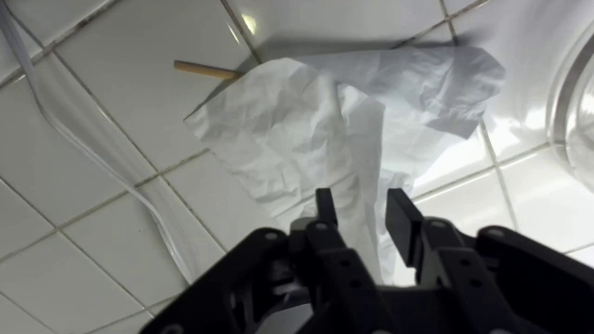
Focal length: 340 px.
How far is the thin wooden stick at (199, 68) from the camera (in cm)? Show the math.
Physical size ≈ 4.3 cm
Edges: (174, 64), (240, 77)
Size in pixels = √((240 − 174)² + (77 − 64)²) = 67 px
Depth = focal length × physical size / size in pixels = 340 × 4.3 / 67 = 21.8 cm
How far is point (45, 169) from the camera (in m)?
0.264
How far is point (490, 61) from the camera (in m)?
0.207
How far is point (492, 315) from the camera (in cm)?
7.5
